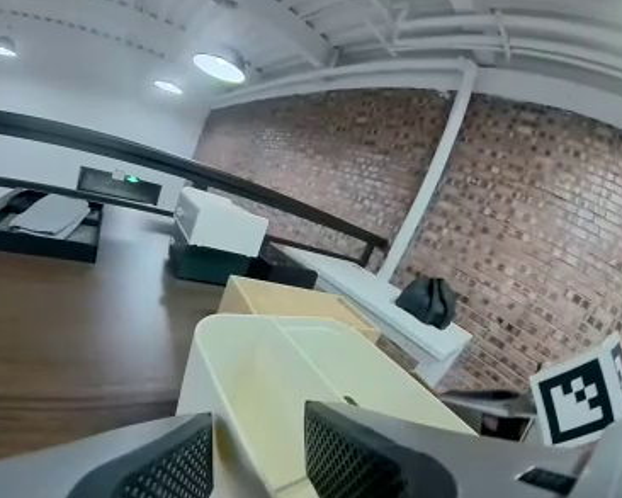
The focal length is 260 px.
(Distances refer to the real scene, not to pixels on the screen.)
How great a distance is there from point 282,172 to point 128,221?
2694 mm

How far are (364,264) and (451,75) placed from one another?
173.4cm

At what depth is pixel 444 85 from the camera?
6.275 ft

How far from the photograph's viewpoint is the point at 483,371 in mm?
1477

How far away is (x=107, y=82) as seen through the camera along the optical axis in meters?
3.38

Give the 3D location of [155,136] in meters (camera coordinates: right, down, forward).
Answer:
(-3.004, -2.339, 4.390)

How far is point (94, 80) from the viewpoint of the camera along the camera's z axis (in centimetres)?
320.4

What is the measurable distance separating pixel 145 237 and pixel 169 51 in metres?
4.92

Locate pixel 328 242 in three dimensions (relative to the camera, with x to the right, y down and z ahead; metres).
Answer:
(0.179, -0.069, 2.572)

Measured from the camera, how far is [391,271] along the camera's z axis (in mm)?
1945

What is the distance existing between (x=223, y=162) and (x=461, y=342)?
4466 millimetres

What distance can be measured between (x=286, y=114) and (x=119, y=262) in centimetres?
343.0

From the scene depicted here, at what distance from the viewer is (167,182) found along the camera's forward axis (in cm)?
517.8

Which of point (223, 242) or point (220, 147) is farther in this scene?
point (220, 147)

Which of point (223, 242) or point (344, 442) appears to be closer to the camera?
point (344, 442)

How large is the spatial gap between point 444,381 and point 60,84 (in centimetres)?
656.5

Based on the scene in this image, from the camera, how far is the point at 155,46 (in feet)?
11.10

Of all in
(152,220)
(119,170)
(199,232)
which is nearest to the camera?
(199,232)

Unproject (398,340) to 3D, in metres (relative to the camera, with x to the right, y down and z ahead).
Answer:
(0.285, 0.286, 0.783)

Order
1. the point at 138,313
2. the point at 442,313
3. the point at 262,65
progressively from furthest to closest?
1. the point at 262,65
2. the point at 442,313
3. the point at 138,313

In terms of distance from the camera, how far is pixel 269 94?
359.9 centimetres

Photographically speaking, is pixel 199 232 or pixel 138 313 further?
pixel 199 232

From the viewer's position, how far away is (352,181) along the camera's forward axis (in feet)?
8.10
